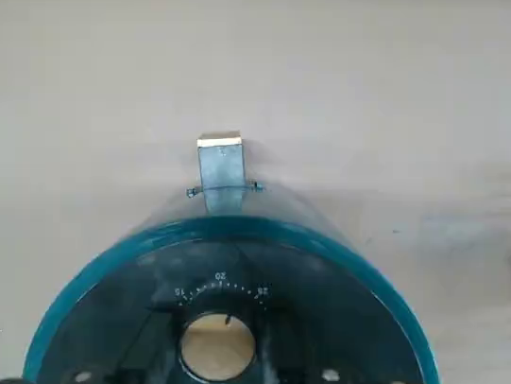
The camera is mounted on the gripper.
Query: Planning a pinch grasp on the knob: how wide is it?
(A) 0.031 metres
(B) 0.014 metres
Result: (A)
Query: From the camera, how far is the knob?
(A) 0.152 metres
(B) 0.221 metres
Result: (A)
